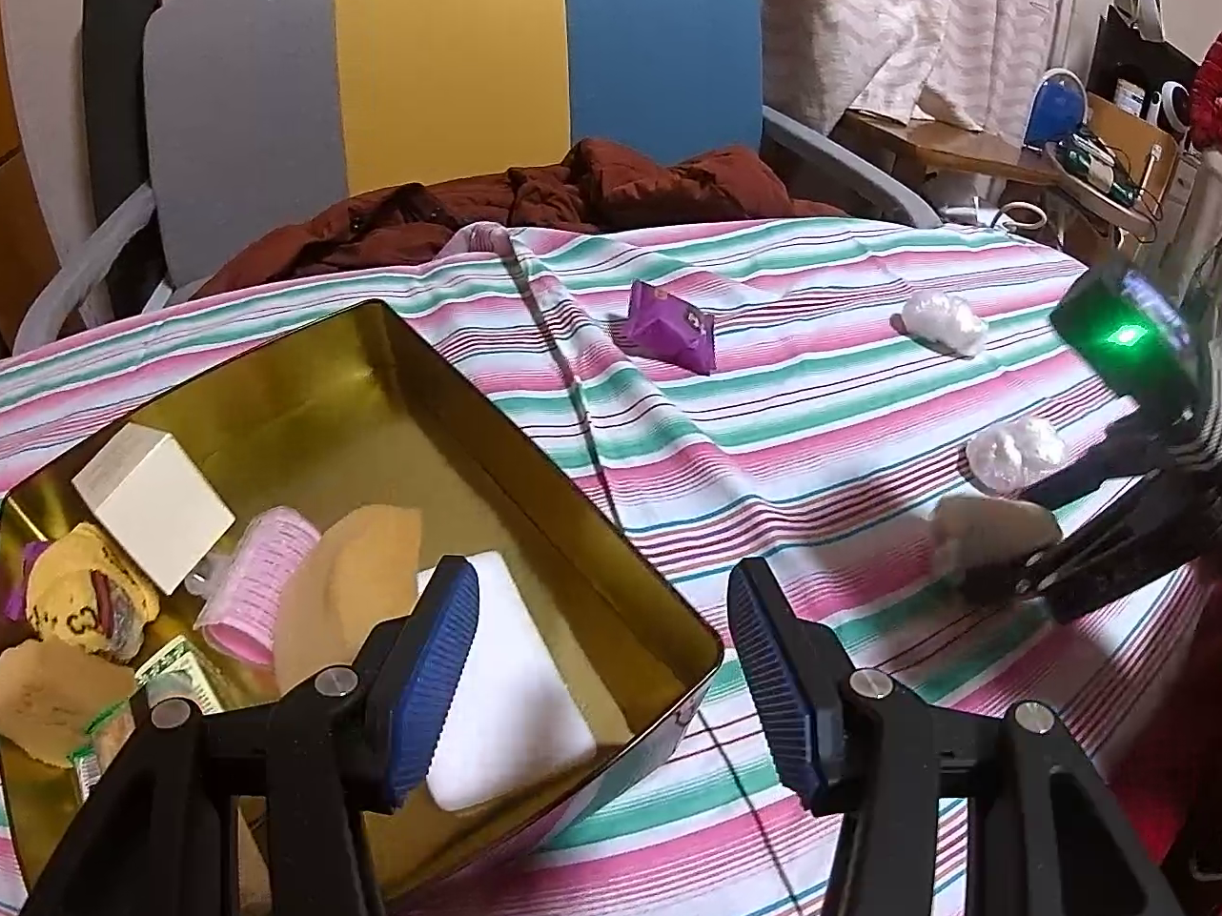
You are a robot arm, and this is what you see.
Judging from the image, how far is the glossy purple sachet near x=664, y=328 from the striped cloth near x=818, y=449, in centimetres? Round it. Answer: It's about 12 centimetres.
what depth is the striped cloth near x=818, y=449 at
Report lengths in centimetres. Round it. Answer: Somewhere near 32 centimetres.
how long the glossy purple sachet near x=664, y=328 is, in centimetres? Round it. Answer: around 6 centimetres
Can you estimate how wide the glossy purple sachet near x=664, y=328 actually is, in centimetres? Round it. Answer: I'd estimate 4 centimetres.
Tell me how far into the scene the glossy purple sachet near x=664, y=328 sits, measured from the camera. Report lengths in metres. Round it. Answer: That's 0.36 metres.
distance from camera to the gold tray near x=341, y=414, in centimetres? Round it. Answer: 33 centimetres from the camera.
